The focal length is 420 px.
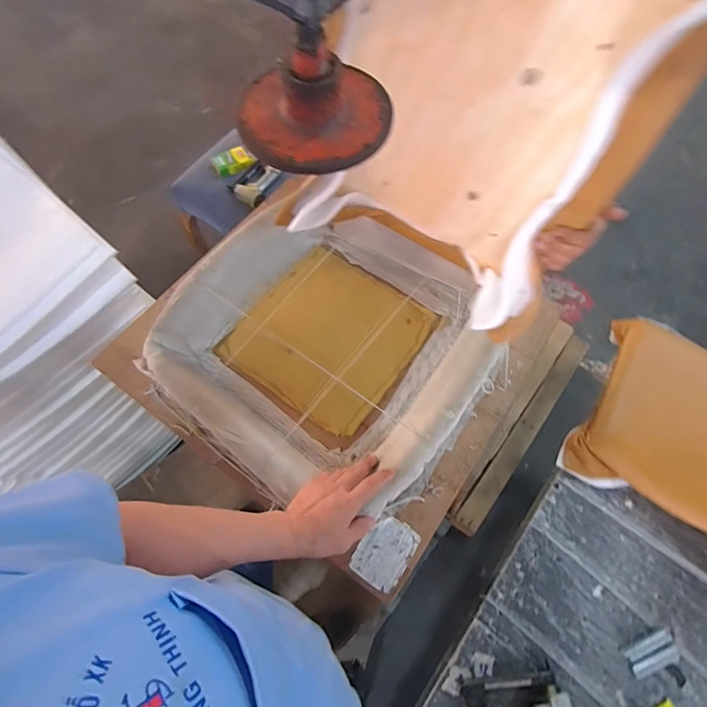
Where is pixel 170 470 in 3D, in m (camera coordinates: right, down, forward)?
(-0.625, 0.401, 1.439)

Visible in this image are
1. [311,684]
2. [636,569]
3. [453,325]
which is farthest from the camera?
[636,569]

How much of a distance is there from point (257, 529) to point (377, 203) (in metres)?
0.543

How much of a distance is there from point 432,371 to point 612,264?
1.924m

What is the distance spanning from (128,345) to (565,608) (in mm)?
1023

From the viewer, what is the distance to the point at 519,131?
1.779ft

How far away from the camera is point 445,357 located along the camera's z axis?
781 millimetres

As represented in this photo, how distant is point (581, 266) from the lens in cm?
215.9

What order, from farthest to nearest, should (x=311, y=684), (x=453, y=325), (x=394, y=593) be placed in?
(x=453, y=325) > (x=394, y=593) > (x=311, y=684)

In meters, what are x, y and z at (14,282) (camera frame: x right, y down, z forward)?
(-0.684, -0.144, 0.850)

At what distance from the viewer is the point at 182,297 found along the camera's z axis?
0.757 m

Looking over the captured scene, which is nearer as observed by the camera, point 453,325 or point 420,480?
point 420,480

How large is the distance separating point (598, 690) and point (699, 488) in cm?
49.5

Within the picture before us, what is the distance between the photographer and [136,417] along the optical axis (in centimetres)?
132.1

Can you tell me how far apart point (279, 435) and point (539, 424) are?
4.491ft

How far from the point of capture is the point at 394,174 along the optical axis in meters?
0.676

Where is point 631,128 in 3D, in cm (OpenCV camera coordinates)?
(31.4, -25.4, 47.6)

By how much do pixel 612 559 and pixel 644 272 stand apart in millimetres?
1802

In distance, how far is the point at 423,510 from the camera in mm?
683

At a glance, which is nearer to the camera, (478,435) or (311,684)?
(311,684)

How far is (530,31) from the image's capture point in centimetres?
45.6

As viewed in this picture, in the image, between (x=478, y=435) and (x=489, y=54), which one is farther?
(x=478, y=435)

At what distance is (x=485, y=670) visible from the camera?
0.814 meters
